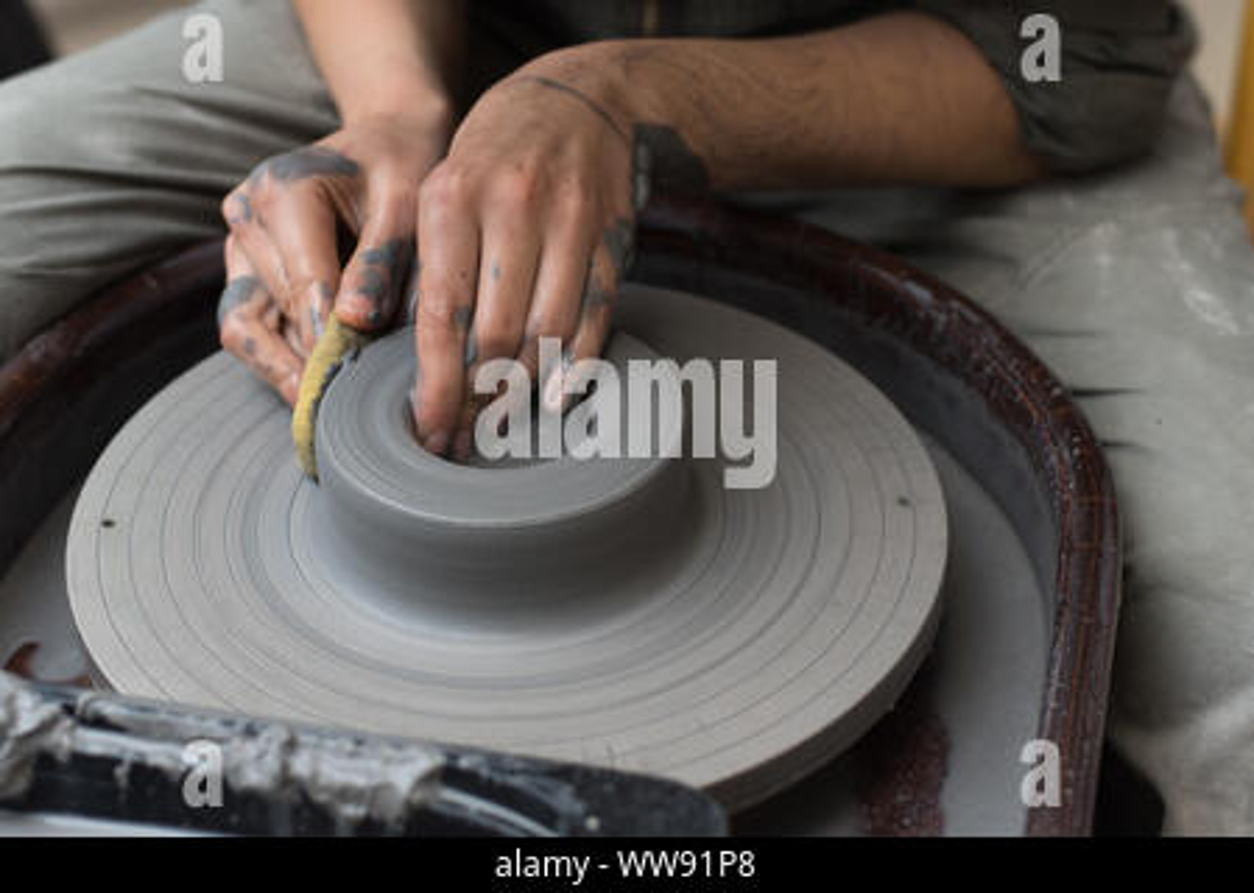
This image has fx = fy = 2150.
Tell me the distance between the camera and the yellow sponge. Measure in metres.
0.817 m
